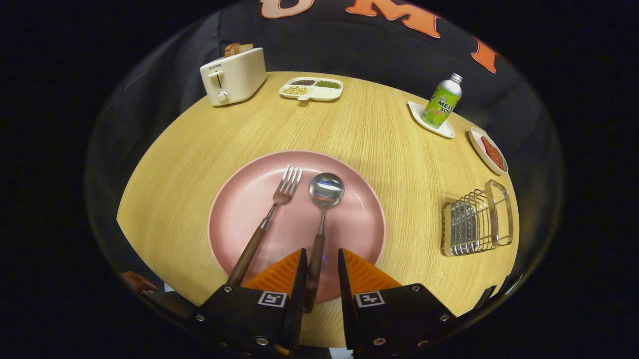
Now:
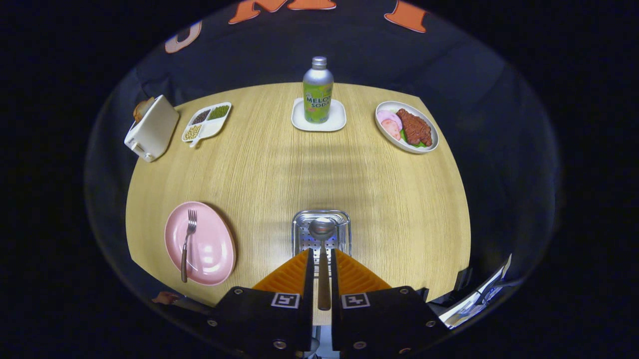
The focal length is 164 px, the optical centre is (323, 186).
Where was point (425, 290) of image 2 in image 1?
[493, 287]
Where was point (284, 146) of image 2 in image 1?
[413, 135]
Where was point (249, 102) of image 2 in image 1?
[359, 88]
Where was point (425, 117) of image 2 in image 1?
[496, 148]
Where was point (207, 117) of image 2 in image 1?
[315, 84]
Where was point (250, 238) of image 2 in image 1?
[389, 219]
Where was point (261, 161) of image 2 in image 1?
[395, 140]
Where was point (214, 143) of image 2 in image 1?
[328, 108]
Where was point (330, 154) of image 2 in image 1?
[450, 154]
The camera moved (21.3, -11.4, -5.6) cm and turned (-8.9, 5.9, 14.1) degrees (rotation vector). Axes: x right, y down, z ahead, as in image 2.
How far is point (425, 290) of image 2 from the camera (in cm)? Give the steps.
In image 1: (493, 287)
Lens distortion: too large to triangulate
Depth ~ 22.9 cm
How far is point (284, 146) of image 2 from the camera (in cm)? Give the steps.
In image 1: (413, 135)
Lens distortion: too large to triangulate
Depth ~ 35.1 cm
